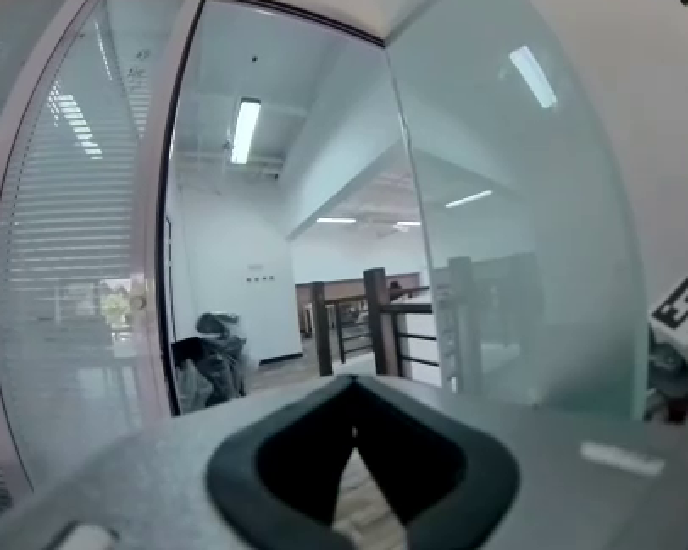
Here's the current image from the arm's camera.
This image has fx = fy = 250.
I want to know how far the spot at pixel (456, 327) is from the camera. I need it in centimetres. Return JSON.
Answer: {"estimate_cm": 89.2}
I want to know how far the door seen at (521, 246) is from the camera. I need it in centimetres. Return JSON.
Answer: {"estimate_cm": 65.6}
